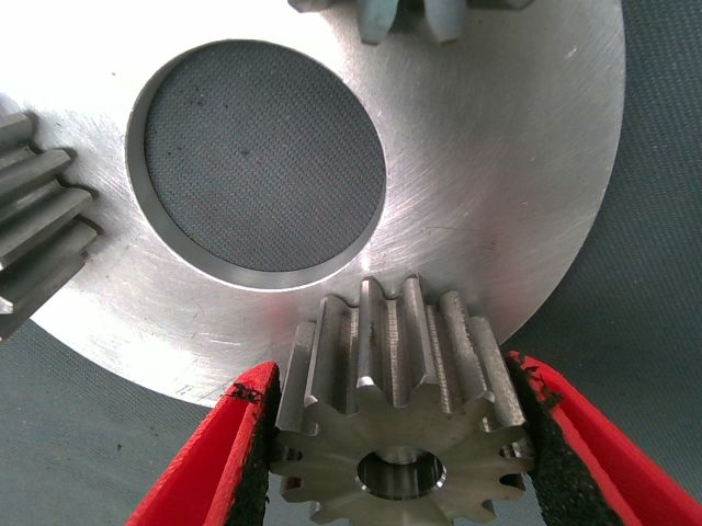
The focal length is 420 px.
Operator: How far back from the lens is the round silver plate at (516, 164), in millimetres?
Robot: about 78mm
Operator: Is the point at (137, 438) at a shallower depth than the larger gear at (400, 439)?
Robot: no
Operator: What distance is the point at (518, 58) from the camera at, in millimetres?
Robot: about 69mm
